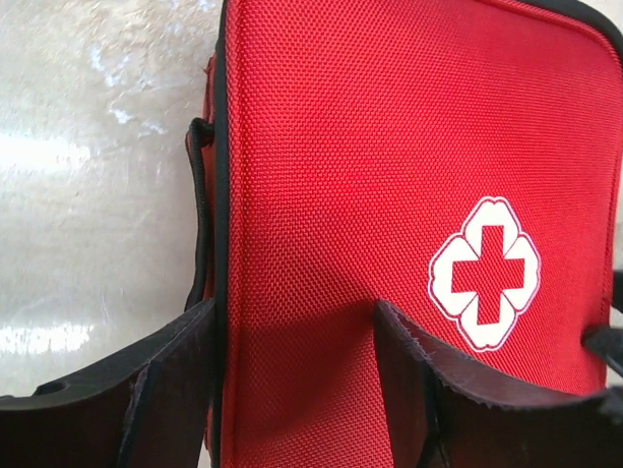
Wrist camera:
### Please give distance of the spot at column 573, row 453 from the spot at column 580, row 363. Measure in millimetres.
208mm

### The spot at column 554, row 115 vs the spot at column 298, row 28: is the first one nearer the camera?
no

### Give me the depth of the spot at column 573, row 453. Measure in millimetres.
40mm

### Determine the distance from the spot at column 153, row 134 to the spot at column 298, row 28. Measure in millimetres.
113mm

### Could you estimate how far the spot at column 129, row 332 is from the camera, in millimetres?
213mm

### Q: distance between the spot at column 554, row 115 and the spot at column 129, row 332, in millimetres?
240mm

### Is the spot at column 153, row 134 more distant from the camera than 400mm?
no

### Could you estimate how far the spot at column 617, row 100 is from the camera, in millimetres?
205mm

